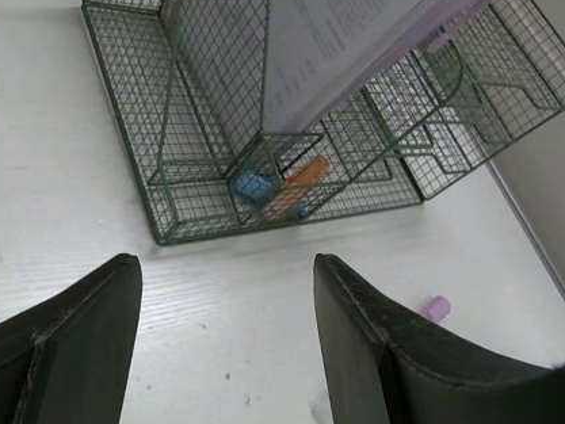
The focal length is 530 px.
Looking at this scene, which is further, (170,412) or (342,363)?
(170,412)

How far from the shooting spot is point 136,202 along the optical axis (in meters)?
0.487

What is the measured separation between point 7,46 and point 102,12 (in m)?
0.125

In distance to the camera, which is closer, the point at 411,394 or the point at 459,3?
the point at 411,394

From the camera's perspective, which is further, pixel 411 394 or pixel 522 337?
pixel 522 337

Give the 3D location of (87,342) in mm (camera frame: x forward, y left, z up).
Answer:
(97, 37, -24)

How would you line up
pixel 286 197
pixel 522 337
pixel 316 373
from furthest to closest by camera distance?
pixel 522 337, pixel 286 197, pixel 316 373

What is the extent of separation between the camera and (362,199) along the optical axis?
665 mm

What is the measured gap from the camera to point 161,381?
422 mm

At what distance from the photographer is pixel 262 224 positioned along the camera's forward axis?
21.89 inches

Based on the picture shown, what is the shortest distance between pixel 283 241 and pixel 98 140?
0.704ft

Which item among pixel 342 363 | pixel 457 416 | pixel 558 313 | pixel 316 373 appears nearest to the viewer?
pixel 457 416

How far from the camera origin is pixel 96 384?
0.338 ft

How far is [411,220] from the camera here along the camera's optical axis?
2.293 feet

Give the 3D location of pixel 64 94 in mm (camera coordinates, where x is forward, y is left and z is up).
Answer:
(501, 213, 115)

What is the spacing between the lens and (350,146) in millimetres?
703

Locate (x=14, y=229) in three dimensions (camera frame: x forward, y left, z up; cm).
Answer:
(41.3, 21.7, -1.4)

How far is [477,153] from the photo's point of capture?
2.906 feet

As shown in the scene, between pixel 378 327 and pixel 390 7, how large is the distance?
402 millimetres

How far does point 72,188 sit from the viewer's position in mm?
458

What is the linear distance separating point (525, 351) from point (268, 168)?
16.24 inches

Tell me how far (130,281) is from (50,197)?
0.350 meters

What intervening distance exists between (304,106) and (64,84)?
0.776ft
